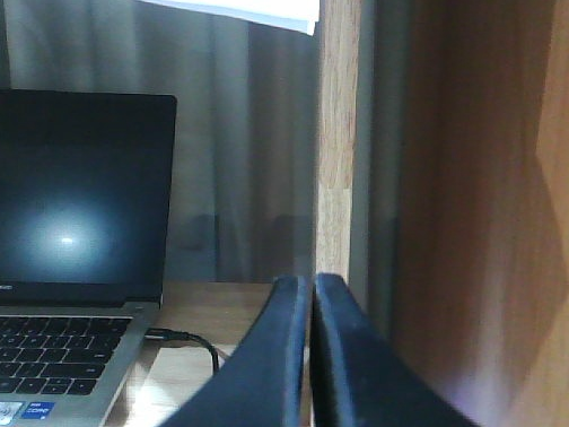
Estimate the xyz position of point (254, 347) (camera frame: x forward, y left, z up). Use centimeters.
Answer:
(8.8, 0.5, -2.1)

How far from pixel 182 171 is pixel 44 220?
0.523ft

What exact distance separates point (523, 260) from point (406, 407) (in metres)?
0.350

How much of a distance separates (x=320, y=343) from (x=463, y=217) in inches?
16.78

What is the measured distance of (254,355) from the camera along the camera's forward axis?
0.086 meters

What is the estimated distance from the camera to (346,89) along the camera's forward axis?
268 mm

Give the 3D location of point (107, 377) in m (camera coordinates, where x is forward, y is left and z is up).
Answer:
(0.446, 0.135, -0.125)

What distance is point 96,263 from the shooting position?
561mm

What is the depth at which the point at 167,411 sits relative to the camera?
0.430 meters

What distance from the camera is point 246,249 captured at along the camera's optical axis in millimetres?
709

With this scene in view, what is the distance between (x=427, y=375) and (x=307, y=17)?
0.358m

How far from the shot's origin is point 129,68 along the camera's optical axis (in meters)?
0.630

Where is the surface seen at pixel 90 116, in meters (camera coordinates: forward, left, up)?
(0.584, 0.200, 0.100)

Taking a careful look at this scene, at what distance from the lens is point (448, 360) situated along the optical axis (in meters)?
0.556

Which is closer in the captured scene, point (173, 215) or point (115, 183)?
point (115, 183)

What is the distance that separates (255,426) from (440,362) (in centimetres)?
56.0

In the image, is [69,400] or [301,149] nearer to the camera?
[69,400]

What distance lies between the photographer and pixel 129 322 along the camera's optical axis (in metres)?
0.523

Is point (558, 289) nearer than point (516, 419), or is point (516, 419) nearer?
point (558, 289)

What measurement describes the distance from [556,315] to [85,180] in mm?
441

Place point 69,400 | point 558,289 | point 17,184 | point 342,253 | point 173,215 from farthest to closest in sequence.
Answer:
point 173,215, point 17,184, point 69,400, point 558,289, point 342,253

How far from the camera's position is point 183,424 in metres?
0.068

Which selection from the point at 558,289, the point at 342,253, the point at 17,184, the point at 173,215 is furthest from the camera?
the point at 173,215
